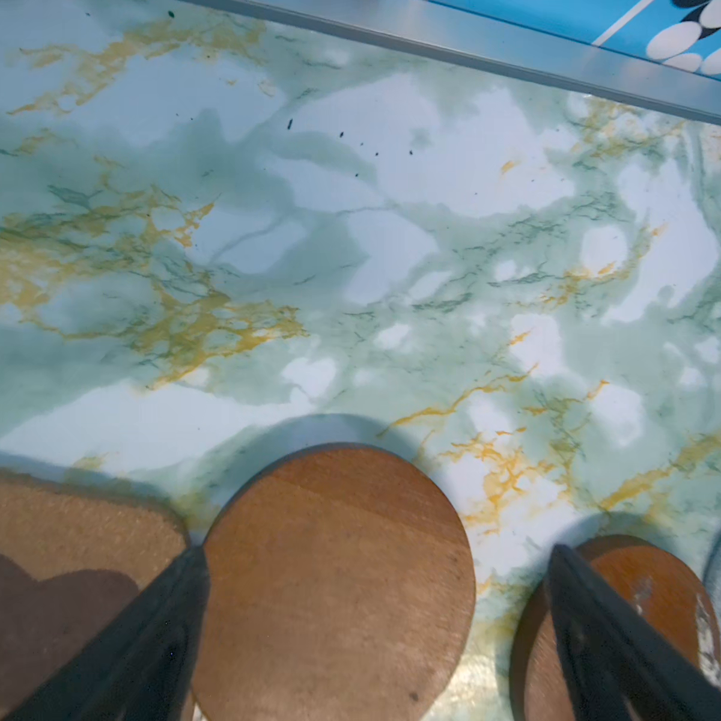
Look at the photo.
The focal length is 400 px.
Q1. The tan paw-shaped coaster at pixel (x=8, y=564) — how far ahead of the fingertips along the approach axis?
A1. Roughly 2.5 centimeters ahead of the tips.

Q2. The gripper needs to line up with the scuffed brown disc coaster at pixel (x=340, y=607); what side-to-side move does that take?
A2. Probably 1.2 centimeters left.

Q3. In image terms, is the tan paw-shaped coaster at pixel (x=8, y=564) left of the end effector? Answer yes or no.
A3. Yes

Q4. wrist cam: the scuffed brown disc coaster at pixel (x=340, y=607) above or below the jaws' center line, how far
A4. 6.6 centimeters down relative to the gripper axis.

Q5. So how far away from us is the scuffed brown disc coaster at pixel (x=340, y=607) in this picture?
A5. I'd estimate 15.1 centimeters.

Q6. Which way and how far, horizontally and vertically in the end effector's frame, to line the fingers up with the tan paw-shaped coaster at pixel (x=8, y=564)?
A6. Shift 11.7 centimeters left and 3.2 centimeters down.

